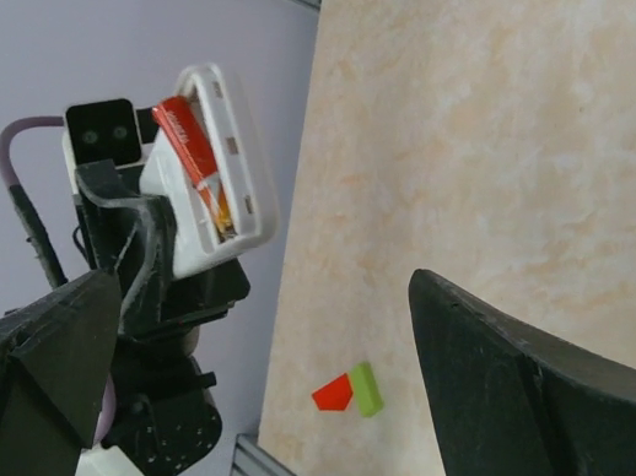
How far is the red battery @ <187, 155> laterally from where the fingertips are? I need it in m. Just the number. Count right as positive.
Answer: -0.022
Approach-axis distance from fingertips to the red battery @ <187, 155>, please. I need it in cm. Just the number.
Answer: 3.2
